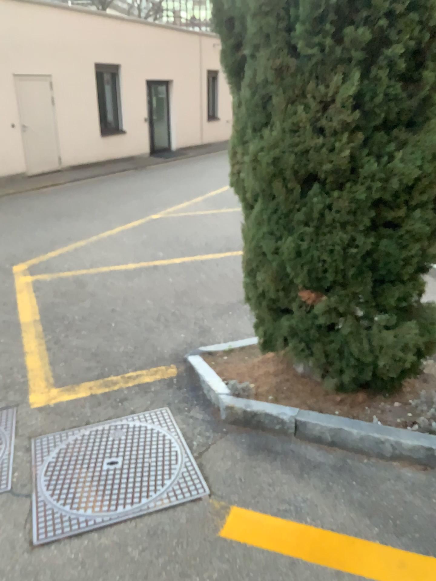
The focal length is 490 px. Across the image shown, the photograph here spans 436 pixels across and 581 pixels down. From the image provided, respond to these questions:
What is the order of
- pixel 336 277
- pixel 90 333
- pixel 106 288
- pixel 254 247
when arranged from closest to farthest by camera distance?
pixel 336 277, pixel 254 247, pixel 90 333, pixel 106 288

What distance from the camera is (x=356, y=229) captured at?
1.94 meters

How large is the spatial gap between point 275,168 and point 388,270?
662 millimetres

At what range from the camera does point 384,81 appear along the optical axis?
1.82m

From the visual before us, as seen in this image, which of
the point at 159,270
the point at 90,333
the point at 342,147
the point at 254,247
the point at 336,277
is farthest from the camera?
the point at 159,270

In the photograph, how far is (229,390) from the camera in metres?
2.49

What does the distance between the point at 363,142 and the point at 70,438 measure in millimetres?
1859

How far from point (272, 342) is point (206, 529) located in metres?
0.91

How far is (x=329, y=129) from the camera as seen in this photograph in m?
1.83

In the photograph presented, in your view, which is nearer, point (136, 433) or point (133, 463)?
point (133, 463)

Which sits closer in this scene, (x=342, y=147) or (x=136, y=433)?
(x=342, y=147)

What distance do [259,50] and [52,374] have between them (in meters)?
2.11

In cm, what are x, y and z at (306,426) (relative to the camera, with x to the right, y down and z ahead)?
(41, 65, 222)

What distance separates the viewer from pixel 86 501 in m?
1.95

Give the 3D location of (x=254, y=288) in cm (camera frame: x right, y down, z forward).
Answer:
(18, 2, 237)

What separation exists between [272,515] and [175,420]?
0.77 metres

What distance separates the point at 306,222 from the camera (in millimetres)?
1973

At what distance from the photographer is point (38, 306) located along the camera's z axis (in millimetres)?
3941

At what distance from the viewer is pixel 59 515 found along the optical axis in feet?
6.19

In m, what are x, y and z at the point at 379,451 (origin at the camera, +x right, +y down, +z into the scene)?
(0.69, 0.72, 2.09)

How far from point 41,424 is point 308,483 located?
1.34 metres

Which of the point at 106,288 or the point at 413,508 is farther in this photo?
the point at 106,288

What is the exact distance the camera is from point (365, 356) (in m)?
2.25
